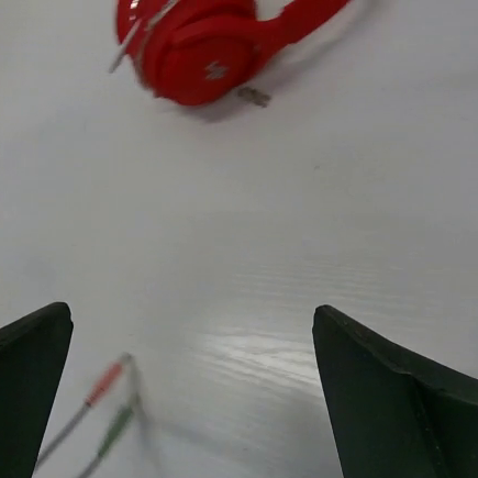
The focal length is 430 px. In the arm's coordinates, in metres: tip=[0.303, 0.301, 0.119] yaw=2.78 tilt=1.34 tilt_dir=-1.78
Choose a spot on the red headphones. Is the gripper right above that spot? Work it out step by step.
Red headphones: pixel (192, 49)
Going straight down, the gripper lands at: (300, 364)
Gap right in the image ≈ -0.028 m
Gap up in the image ≈ 0.185 m
Image right, in the arm's axes = (cos(yaw), sin(yaw)) = (cos(2.78), sin(2.78)) = (-0.935, 0.354)
Image up, in the arm's axes = (-sin(yaw), cos(yaw)) = (-0.354, -0.935)
Move = gap right · image right + gap up · image up = -0.028 · (-0.935, 0.354) + 0.185 · (-0.354, -0.935) = (-0.039, -0.183) m
Goal = tip + move = (0.303, 0.301) + (-0.039, -0.183) = (0.264, 0.118) m
Distance to move = √((-0.039)² + (-0.183)²) = 0.187 m
Lined up (within 0.02 m)? 0.187 ≥ 0.02, so no
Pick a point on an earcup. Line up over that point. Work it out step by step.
Earcup: pixel (190, 74)
Going straight down, the gripper lands at: (300, 364)
Gap right in the image ≈ -0.039 m
Gap up in the image ≈ 0.183 m
Image right, in the arm's axes = (cos(yaw), sin(yaw)) = (cos(2.78), sin(2.78)) = (-0.935, 0.354)
Image up, in the arm's axes = (-sin(yaw), cos(yaw)) = (-0.354, -0.935)
Move = gap right · image right + gap up · image up = -0.039 · (-0.935, 0.354) + 0.183 · (-0.354, -0.935) = (-0.028, -0.185) m
Goal = tip + move = (0.303, 0.301) + (-0.028, -0.185) = (0.275, 0.116) m
Distance to move = √((-0.028)² + (-0.185)²) = 0.187 m
Lined up before moving (within 0.02 m)? 0.187 ≥ 0.02, so no
